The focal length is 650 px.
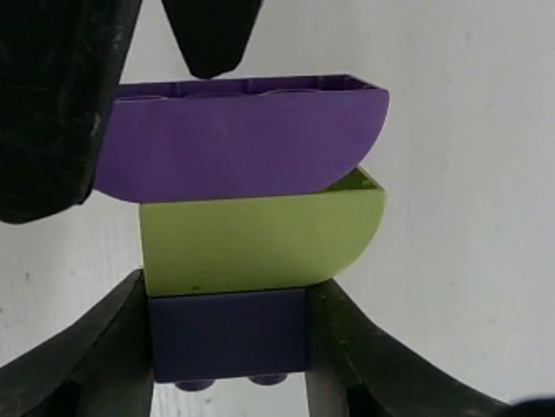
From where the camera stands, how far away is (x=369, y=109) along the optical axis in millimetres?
121

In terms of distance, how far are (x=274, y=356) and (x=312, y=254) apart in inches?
0.92

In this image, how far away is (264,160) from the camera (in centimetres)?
12.1

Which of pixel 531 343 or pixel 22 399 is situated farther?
pixel 531 343

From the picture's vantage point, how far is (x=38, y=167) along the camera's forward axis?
0.08 meters

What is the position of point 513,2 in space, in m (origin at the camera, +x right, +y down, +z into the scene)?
(0.146, -0.128, 0.407)

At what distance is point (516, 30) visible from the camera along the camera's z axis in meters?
0.41

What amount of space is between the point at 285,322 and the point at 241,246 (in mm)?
19

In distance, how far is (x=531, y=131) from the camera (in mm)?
409

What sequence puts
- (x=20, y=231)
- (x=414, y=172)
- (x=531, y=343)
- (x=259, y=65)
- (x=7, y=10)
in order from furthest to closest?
(x=531, y=343), (x=414, y=172), (x=259, y=65), (x=20, y=231), (x=7, y=10)

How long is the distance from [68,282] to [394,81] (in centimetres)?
20.6

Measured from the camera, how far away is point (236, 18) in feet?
0.53

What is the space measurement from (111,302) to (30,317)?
0.18 meters

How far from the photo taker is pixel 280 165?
12.2 cm

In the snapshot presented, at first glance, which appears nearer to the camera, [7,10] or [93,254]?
[7,10]

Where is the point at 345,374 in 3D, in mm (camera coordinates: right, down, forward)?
(9, 22, 87)

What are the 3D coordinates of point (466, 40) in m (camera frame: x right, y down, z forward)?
(0.113, -0.100, 0.390)

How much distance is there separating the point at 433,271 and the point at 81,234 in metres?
0.20

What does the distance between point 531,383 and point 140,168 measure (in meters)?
0.35

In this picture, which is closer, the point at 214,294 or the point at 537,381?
the point at 214,294

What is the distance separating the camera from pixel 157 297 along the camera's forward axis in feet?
0.42

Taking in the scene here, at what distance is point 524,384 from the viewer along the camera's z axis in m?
0.40

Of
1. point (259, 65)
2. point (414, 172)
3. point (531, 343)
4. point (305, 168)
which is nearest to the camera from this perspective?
point (305, 168)
